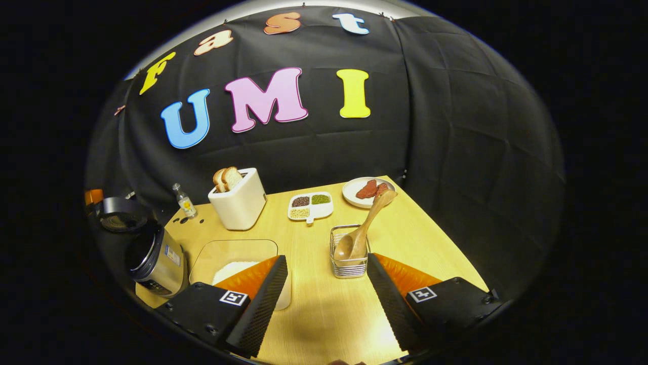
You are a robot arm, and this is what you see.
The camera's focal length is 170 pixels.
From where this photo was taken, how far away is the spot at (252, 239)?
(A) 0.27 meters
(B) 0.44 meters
B
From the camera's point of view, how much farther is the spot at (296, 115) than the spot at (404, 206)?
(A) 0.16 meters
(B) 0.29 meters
A
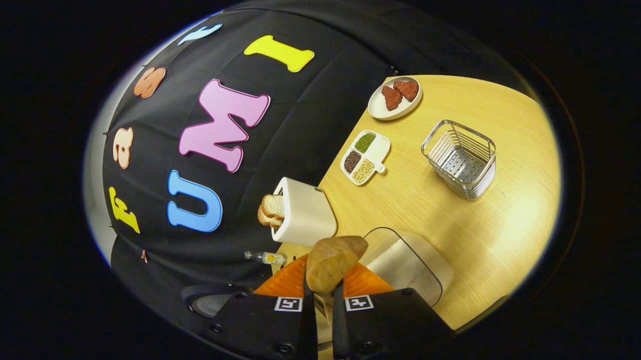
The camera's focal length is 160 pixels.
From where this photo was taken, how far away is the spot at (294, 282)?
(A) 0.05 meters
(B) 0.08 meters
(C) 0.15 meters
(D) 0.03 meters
B
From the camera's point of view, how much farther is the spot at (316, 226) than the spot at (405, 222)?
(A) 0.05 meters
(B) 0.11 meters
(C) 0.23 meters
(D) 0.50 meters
B
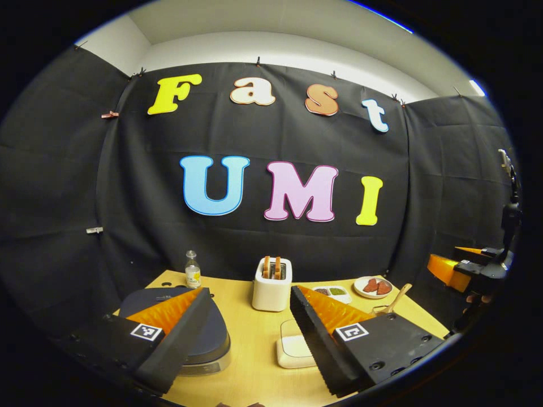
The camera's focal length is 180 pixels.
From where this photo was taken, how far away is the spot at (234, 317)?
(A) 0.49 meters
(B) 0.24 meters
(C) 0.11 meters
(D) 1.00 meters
A
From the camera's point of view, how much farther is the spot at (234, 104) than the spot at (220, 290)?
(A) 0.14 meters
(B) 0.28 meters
A
